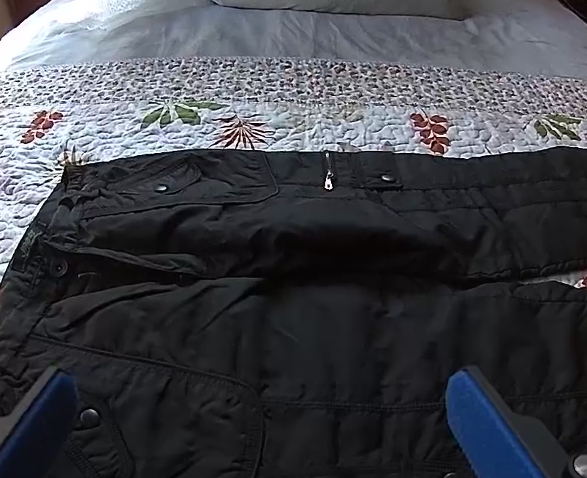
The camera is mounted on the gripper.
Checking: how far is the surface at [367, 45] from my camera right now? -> 84.5 cm
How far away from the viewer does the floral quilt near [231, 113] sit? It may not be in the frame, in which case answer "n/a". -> 64.9 cm
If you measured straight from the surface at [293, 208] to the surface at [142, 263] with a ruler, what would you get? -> 14.8 cm
